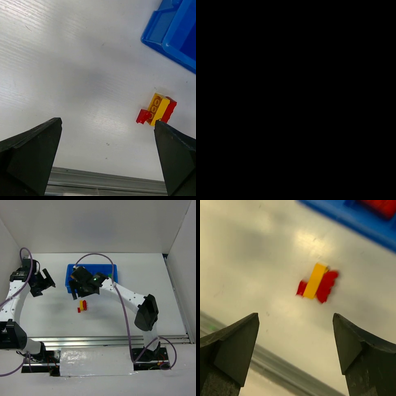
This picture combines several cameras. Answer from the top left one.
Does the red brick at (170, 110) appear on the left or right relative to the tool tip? right
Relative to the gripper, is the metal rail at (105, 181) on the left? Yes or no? yes
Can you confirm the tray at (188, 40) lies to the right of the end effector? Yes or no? yes
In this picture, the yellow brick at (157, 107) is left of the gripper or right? right
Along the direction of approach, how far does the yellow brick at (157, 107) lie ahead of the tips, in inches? 5.4 inches
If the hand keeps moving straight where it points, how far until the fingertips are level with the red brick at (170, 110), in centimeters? 13.8 centimeters
